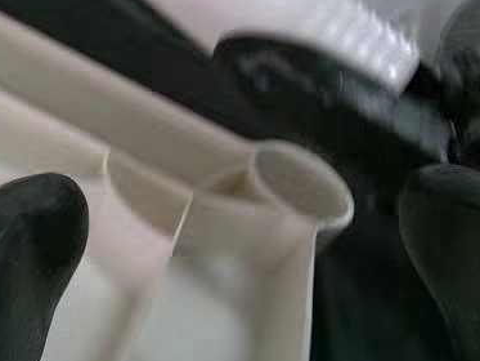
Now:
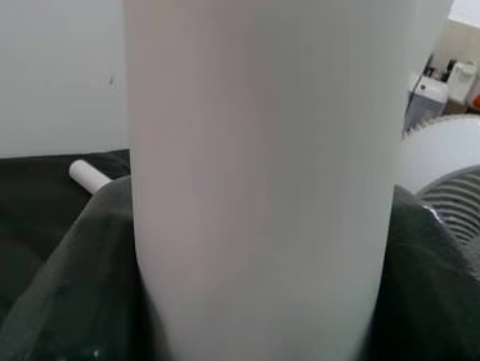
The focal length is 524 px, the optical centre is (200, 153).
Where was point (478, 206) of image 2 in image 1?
out of view
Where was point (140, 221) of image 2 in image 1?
moved
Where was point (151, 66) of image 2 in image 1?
moved
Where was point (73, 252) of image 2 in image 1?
on the gripper
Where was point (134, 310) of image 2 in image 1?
on the gripper
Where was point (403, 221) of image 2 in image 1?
on the gripper
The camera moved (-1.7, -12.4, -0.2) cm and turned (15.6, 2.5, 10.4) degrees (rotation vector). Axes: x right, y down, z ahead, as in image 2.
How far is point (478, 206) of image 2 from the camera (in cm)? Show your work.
Match in image 1: out of view, so can't triangulate
Depth ≈ 67.7 cm
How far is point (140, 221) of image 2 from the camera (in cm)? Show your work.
Match in image 1: it moved, so can't triangulate
Depth ≈ 6.3 cm
